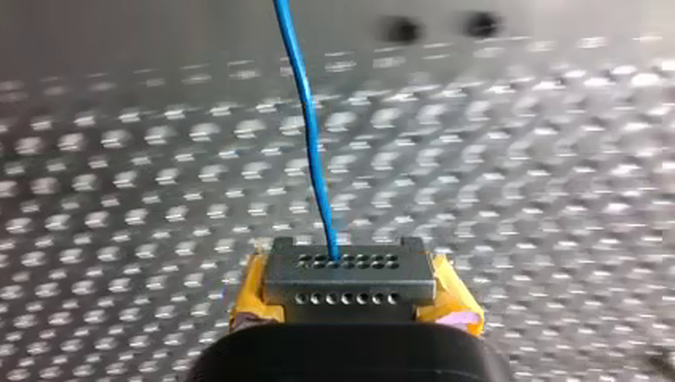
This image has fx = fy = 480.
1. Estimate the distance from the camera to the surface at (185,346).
about 28 cm
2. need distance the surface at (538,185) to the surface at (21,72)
about 23 cm
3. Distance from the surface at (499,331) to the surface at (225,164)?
about 17 cm
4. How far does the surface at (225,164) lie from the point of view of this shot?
about 22 cm
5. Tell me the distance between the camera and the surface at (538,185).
about 22 cm
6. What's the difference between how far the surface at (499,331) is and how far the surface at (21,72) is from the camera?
about 7 cm
